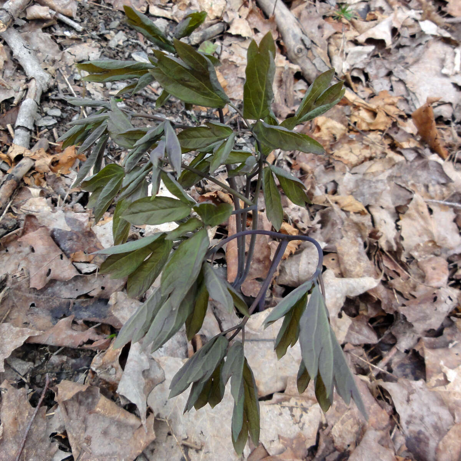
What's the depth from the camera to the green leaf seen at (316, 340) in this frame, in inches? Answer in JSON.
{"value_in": 13.6}
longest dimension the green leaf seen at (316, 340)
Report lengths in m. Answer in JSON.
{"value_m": 0.088}
